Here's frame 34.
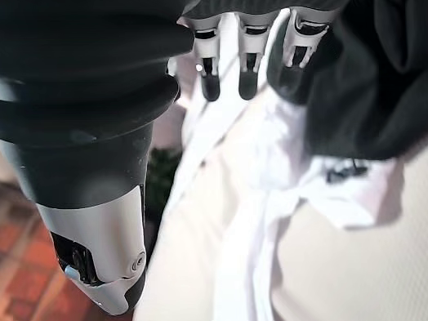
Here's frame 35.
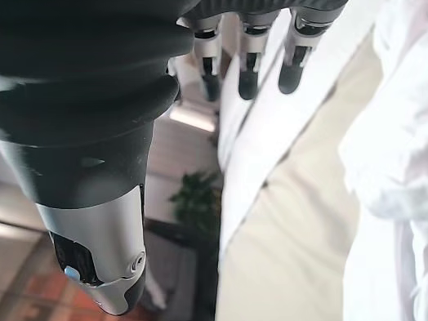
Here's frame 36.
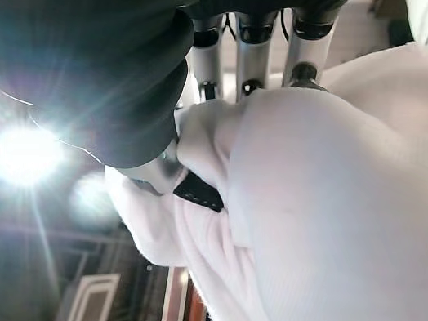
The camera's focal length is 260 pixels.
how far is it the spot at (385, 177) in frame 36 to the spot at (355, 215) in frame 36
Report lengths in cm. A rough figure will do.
About 1cm
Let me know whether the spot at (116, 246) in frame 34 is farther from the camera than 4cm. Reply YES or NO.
YES
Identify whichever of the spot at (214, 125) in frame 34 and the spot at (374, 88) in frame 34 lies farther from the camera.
The spot at (214, 125) in frame 34
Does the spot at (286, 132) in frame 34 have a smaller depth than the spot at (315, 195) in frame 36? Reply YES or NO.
NO
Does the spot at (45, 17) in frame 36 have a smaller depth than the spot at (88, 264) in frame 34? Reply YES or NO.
YES
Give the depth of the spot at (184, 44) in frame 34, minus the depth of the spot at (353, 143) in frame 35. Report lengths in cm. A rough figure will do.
-23cm
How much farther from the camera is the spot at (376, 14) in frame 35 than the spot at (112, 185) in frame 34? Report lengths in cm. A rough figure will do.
33cm
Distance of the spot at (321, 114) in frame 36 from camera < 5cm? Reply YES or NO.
NO
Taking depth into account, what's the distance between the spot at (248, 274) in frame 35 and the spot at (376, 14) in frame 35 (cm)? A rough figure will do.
About 56cm
